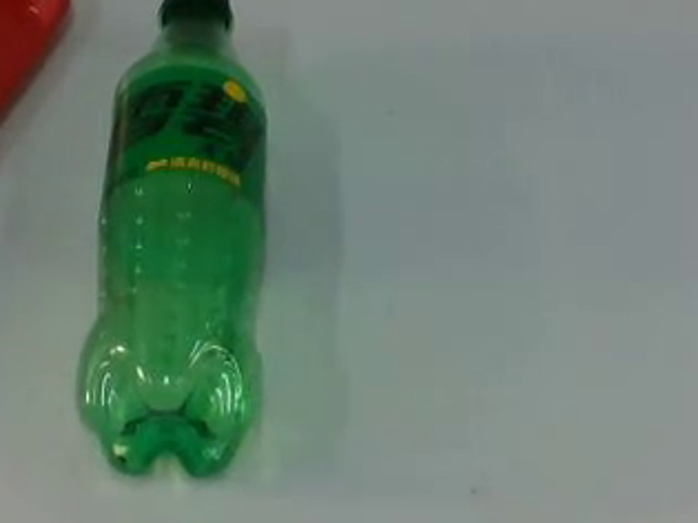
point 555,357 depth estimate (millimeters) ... 501
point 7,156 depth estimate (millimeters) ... 576
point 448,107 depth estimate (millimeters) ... 597
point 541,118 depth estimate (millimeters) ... 593
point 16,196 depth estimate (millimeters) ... 559
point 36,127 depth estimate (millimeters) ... 588
